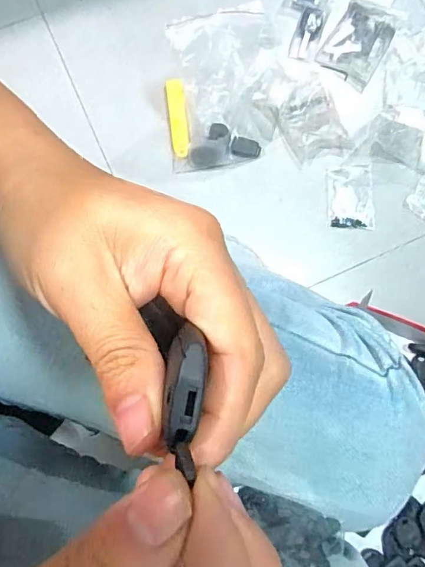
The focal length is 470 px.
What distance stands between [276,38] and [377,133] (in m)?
0.23

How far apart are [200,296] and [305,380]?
138mm

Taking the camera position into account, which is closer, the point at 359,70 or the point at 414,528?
the point at 414,528

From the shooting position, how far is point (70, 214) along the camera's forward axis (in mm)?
135

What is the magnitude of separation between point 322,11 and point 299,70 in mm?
107

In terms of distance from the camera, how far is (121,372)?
0.418ft

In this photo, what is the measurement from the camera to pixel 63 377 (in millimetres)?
268

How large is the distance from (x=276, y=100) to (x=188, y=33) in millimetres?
196

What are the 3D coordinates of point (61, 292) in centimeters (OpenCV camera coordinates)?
(-4.3, 0.2, 13.0)

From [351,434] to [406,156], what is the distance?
0.58 metres

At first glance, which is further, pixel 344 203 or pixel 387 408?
pixel 344 203

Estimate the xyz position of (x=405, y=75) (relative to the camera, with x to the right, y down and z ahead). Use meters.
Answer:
(0.303, -0.330, 0.731)

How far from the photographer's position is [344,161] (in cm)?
70.5

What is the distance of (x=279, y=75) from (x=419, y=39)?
243 millimetres

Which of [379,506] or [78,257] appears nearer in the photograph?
[78,257]

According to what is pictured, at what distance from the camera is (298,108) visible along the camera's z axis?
0.71 meters

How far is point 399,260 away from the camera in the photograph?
0.69 m

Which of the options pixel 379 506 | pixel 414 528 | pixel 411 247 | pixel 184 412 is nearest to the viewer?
pixel 184 412

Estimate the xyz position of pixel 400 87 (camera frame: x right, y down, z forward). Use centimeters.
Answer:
(29.4, -30.9, 72.6)

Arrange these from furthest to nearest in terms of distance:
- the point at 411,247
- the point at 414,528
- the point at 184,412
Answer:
1. the point at 411,247
2. the point at 414,528
3. the point at 184,412

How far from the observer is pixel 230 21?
0.58m

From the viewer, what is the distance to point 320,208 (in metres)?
0.69

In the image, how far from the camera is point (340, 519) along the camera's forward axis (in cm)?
25.2
